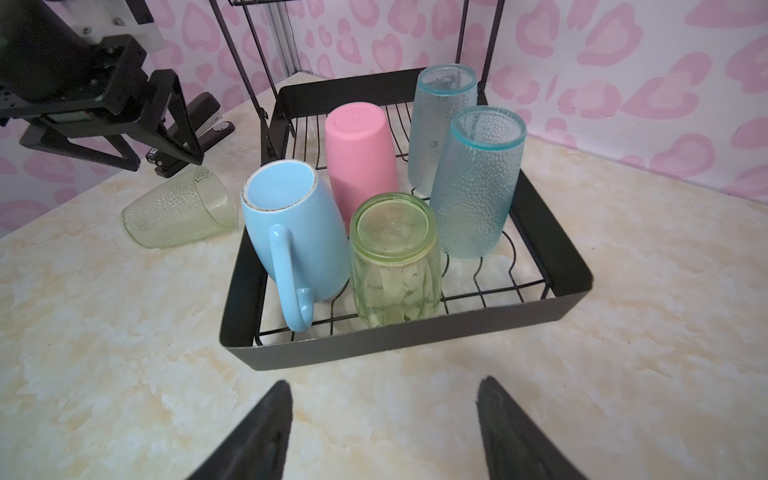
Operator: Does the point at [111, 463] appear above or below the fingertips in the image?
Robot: In the image, the point at [111, 463] is below the fingertips.
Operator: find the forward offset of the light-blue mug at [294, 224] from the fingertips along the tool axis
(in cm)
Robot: Around 11.7 centimeters to go.
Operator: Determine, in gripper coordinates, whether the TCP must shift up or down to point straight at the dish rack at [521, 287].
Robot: The gripper should go down.
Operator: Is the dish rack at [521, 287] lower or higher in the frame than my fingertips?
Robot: The dish rack at [521, 287] is higher in the frame.
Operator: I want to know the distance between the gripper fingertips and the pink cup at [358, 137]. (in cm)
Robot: Looks like 19.8 centimeters.
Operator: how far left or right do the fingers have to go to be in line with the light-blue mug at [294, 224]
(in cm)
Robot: It's 6.1 centimeters to the left.
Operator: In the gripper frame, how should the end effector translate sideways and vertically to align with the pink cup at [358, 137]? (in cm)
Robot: The gripper should go 1.8 centimeters to the left and 5.8 centimeters up.
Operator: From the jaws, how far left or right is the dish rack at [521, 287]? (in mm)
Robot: Maybe 136 millimeters to the right.
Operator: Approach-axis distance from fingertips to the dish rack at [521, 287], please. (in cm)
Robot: Roughly 14.8 centimeters.
